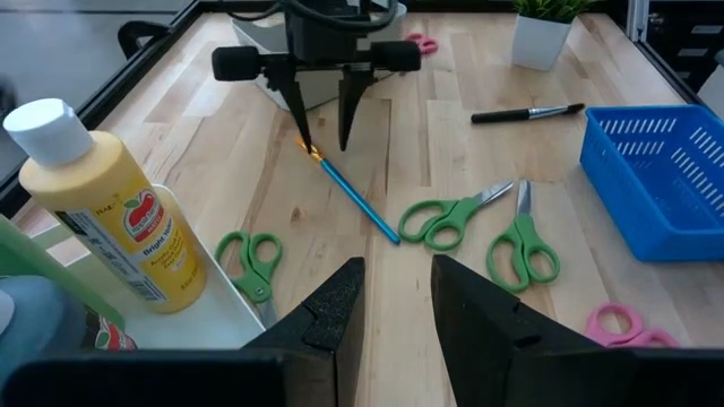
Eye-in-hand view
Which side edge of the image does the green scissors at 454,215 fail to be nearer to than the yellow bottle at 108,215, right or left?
left
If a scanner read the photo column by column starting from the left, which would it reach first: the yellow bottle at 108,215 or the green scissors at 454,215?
the yellow bottle
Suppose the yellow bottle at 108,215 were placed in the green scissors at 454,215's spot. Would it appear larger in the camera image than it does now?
no
